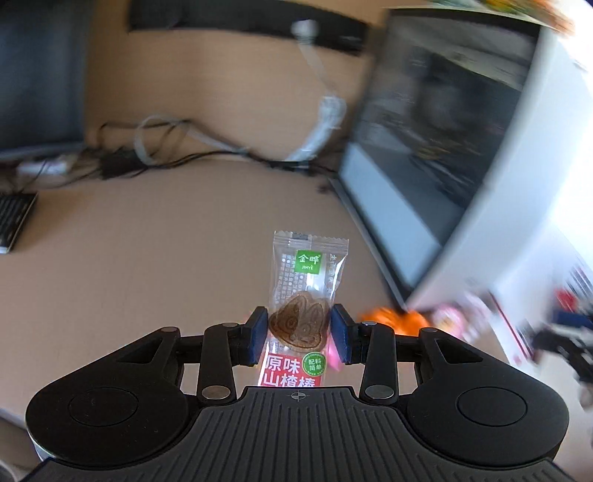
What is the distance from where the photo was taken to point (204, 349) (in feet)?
0.26

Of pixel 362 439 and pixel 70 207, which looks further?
pixel 70 207

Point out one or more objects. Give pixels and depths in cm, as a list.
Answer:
- packet (302, 308): 13.3 cm

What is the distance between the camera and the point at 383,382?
6.5cm

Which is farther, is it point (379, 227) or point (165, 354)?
point (379, 227)

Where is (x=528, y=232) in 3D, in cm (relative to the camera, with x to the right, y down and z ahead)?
(35.0, -2.0, 31.5)

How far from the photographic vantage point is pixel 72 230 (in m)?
0.34

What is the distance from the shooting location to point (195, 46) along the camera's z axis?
45.4cm

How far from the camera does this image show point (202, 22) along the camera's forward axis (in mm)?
416

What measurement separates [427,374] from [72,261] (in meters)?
0.43

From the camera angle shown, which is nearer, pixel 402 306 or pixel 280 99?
pixel 402 306

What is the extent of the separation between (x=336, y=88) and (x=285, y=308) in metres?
0.58

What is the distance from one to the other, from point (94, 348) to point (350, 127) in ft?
2.02

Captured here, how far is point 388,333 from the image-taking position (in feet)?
0.30

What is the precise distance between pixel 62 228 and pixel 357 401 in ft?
1.64

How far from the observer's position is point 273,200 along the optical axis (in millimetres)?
524

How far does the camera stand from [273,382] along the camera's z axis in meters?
0.13

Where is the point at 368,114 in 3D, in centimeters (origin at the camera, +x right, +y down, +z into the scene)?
(13.7, -25.8, 48.8)
